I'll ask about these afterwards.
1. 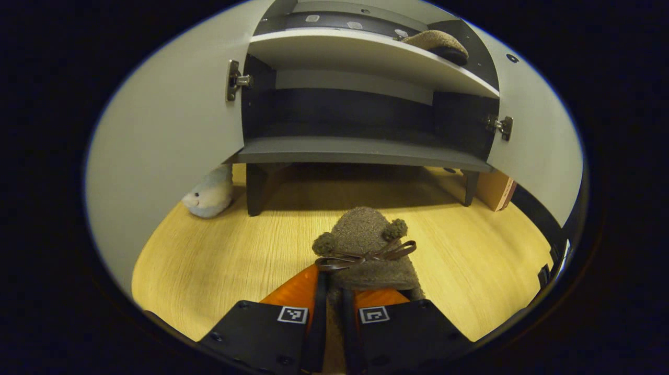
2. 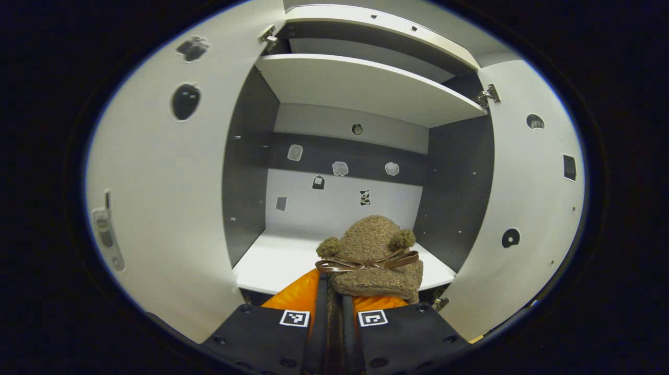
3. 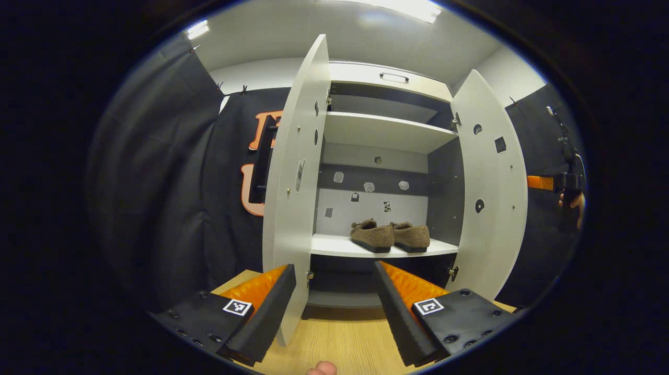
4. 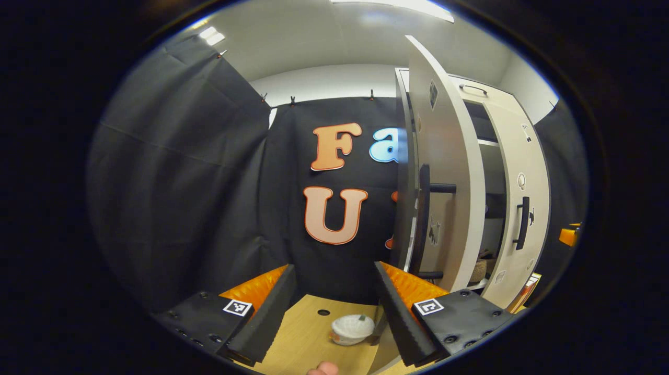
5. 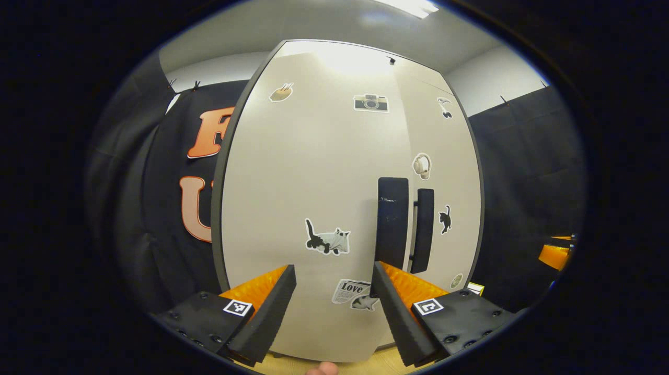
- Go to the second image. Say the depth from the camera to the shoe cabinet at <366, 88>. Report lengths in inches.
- 12.6 inches
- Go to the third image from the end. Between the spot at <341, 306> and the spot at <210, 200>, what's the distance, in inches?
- 35.8 inches
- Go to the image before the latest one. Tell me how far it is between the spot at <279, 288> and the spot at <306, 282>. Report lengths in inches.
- 38.0 inches
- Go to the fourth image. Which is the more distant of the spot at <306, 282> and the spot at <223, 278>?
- the spot at <306, 282>
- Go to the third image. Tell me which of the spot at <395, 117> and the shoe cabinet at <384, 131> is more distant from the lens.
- the spot at <395, 117>
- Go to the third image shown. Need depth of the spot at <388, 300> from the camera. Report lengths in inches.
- 3.4 inches
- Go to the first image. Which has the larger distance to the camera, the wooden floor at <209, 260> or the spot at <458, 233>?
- the spot at <458, 233>
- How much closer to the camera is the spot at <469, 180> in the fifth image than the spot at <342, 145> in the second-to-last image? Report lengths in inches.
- 23.2 inches
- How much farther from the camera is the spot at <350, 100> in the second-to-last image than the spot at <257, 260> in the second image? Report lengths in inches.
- 25.1 inches
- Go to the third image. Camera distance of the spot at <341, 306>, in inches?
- 16.8 inches
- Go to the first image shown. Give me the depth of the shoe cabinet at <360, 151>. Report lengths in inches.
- 9.0 inches
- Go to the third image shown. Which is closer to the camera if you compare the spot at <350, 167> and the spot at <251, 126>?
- the spot at <350, 167>
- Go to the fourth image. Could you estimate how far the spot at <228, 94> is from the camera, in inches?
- 21.0 inches
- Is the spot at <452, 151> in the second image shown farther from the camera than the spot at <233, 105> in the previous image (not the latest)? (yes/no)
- no
